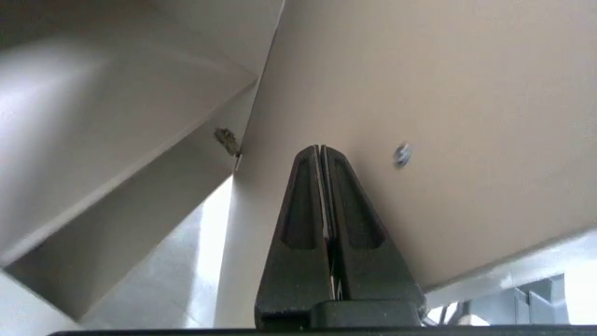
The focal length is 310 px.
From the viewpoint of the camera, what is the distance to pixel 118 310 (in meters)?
0.587

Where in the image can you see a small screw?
(401,154)
